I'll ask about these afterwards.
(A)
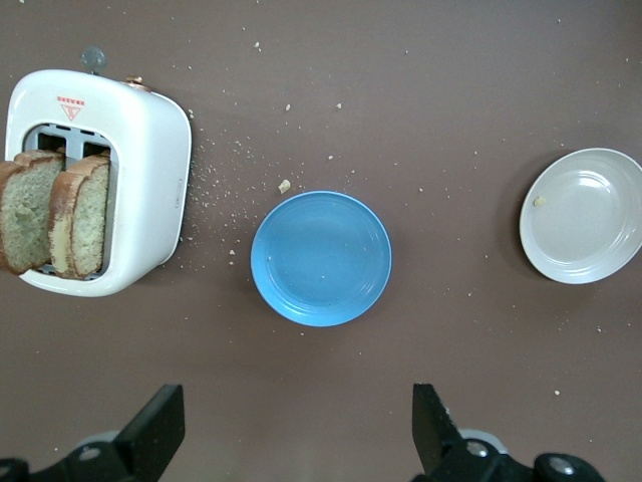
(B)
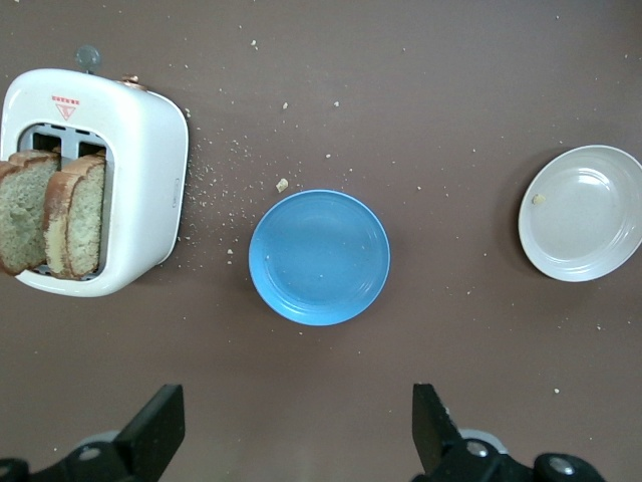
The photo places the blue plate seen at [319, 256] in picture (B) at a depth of 0.569m.
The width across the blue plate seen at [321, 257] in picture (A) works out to 0.199m.
